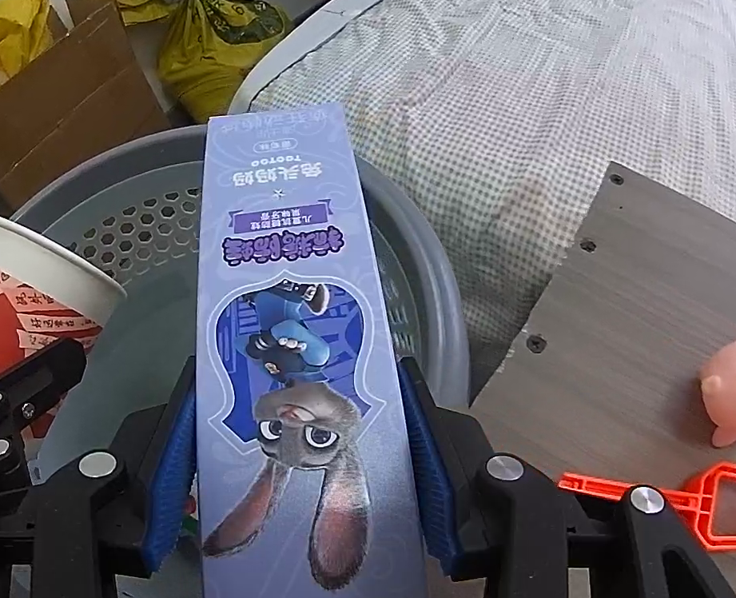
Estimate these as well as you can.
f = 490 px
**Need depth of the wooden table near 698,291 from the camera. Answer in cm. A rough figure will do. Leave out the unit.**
19

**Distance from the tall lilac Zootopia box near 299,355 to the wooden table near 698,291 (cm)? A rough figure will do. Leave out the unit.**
19

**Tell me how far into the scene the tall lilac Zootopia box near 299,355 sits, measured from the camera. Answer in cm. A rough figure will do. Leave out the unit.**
10

